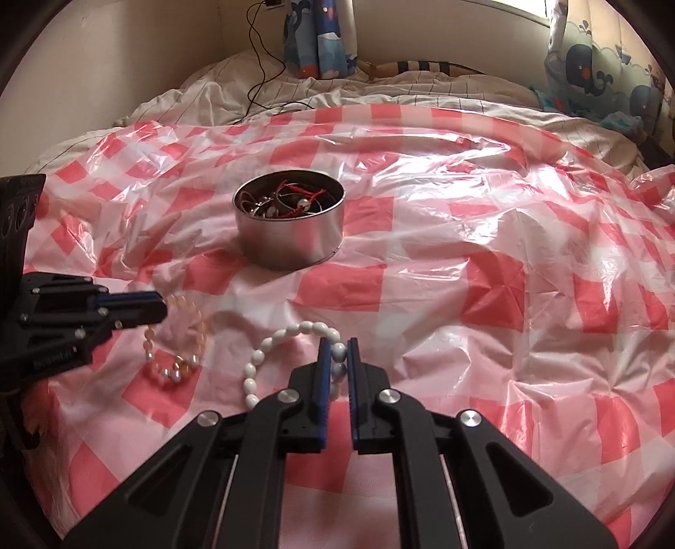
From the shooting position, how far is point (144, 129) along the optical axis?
0.378m

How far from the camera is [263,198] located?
0.229 meters

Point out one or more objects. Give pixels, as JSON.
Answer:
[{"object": "white bracelet", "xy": [274, 342]}]

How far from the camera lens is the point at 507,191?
0.840ft

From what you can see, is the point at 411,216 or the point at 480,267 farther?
the point at 411,216

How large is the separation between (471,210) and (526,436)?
208 millimetres

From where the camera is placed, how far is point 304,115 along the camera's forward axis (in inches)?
17.68

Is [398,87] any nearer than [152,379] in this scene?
No

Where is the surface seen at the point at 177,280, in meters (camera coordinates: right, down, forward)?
(-0.144, -0.003, 0.201)

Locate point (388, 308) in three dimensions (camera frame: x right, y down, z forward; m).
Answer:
(0.030, 0.015, 0.153)

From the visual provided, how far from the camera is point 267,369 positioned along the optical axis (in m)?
0.148

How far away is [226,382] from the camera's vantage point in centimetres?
14.5

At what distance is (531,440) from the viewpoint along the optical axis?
92mm

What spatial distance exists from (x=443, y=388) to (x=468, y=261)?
0.091 m

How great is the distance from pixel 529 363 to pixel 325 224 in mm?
180

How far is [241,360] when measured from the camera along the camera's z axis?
5.99 inches

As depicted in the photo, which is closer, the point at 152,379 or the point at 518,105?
the point at 152,379

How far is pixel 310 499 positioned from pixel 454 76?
40.87 inches
